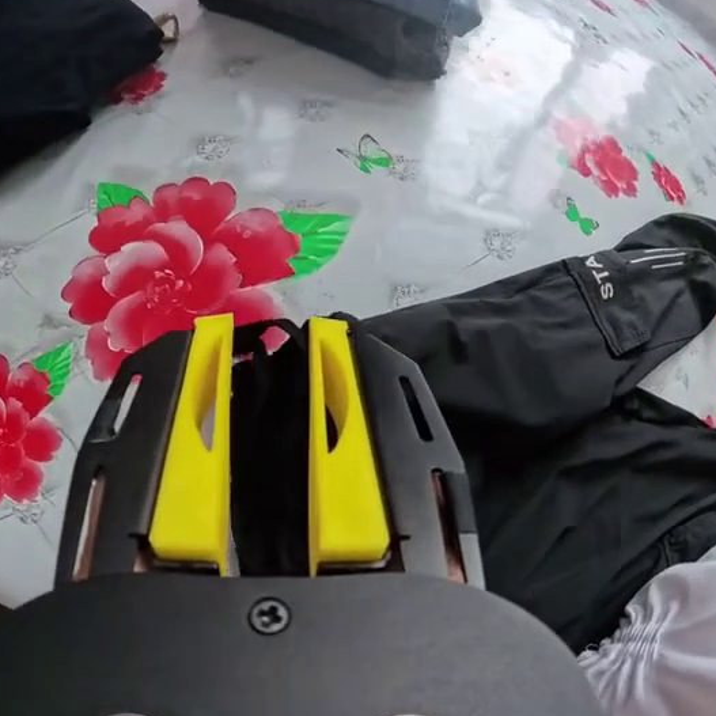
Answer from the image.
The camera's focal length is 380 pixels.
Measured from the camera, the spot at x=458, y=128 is 0.396 m away.
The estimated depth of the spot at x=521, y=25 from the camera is 0.510 m.
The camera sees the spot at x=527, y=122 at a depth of 0.426 m.
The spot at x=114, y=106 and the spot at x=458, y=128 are 0.407 m apart.
